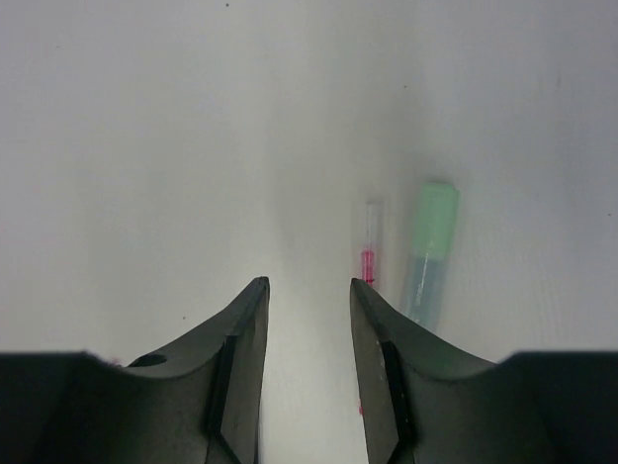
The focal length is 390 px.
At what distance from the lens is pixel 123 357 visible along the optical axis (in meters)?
0.302

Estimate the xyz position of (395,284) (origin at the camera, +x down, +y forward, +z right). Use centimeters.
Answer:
(3.4, 25.4, 5.7)

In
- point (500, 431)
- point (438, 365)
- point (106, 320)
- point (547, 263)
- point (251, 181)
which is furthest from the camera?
point (106, 320)

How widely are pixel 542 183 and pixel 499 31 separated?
0.317ft

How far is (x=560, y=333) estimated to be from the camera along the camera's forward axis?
0.767 ft

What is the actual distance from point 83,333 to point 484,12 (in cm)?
36.8

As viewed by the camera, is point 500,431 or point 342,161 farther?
point 342,161

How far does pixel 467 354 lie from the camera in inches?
3.05

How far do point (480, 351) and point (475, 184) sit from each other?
0.350 ft

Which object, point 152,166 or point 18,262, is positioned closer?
point 152,166

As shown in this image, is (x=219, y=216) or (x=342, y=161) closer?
(x=342, y=161)

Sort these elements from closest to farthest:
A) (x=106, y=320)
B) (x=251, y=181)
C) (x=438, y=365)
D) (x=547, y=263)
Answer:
(x=438, y=365) < (x=547, y=263) < (x=251, y=181) < (x=106, y=320)

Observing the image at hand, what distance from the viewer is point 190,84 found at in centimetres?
28.0

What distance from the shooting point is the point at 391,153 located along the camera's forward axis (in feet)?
0.823

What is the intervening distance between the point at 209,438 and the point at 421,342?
4.7 centimetres

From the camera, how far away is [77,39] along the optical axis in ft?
0.977

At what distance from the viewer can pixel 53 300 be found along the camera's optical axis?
1.027ft

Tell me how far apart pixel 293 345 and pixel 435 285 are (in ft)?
0.349

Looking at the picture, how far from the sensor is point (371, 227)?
25.5 centimetres

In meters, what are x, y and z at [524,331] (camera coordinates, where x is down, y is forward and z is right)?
(0.063, 0.238, 0.135)

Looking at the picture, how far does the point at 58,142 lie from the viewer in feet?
1.003

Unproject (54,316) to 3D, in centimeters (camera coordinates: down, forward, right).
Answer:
(6.8, 31.4, -20.7)

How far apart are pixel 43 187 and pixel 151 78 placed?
127 mm
